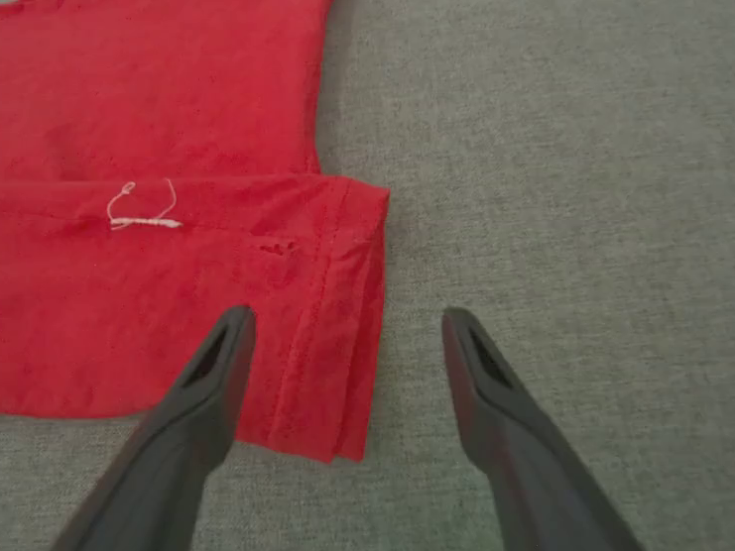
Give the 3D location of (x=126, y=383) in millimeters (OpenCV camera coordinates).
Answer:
(-70, 31, 140)

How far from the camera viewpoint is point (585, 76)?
0.20m

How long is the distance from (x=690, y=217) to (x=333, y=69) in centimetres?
14.7

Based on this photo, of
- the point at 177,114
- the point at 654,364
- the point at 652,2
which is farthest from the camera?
the point at 652,2

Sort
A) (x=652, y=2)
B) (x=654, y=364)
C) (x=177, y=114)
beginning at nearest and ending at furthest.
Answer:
(x=654, y=364) < (x=177, y=114) < (x=652, y=2)

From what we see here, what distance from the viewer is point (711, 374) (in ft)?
0.46

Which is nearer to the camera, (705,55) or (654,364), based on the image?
(654,364)

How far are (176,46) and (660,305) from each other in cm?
22.3

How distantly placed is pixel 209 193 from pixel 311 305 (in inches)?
2.04

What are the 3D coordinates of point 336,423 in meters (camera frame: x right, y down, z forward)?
(-0.008, 0.040, 0.133)

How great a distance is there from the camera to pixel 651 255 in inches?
6.17

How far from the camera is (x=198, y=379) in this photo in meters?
0.09

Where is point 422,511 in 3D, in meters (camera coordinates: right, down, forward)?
(0.014, 0.062, 0.132)

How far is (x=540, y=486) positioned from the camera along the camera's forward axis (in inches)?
2.72

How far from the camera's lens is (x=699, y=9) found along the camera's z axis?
21.6 centimetres

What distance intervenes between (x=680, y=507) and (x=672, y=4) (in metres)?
0.21

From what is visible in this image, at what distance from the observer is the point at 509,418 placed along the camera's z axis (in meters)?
0.08

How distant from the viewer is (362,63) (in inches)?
8.22

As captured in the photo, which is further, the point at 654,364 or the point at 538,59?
the point at 538,59

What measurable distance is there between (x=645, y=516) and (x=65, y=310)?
0.17 meters

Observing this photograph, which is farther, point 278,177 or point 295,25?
point 295,25

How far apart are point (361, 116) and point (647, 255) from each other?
0.11 metres

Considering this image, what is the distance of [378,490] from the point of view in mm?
134
